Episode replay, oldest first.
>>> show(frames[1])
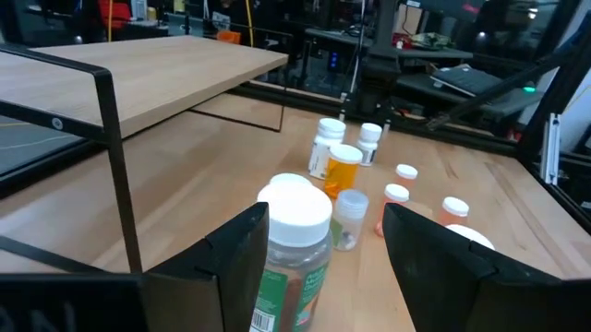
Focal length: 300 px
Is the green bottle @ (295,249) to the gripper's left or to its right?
Left.

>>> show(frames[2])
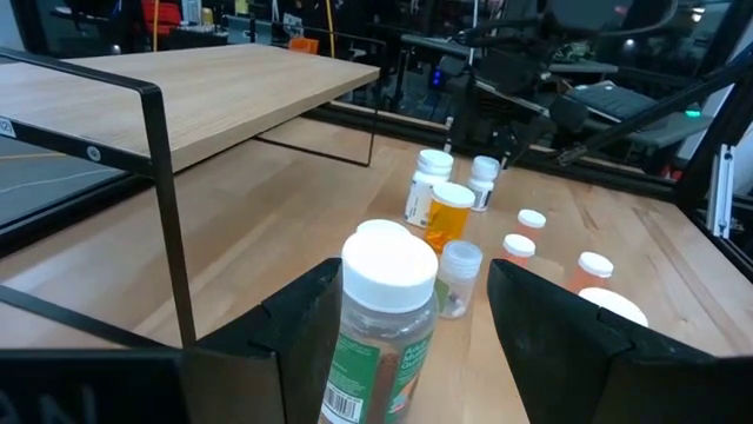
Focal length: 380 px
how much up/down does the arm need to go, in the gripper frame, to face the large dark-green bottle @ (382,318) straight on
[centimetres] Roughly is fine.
Down: 5 cm.

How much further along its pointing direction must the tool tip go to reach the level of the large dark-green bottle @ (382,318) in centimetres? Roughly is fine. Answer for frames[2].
Approx. 6 cm.

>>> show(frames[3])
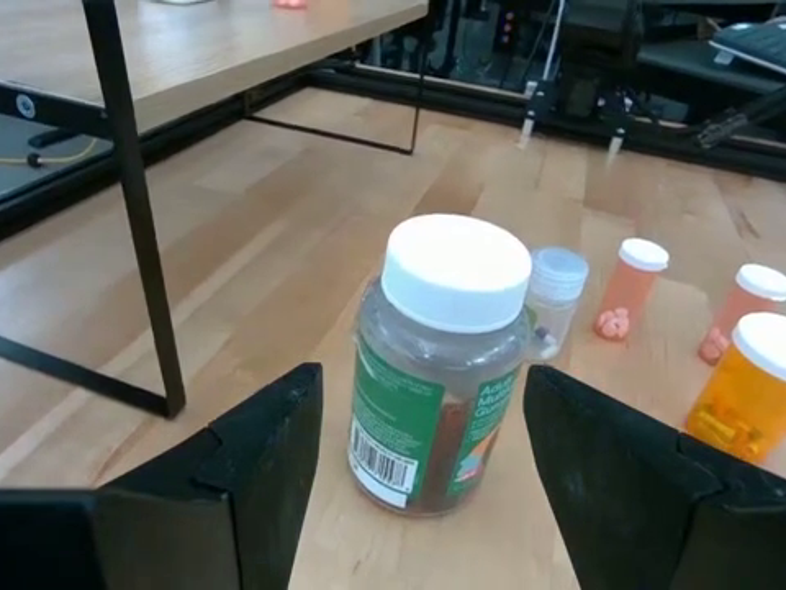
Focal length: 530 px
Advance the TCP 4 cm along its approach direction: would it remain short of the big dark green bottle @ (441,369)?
Yep.

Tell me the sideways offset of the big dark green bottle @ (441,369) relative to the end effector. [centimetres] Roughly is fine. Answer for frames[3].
Right: 1 cm.

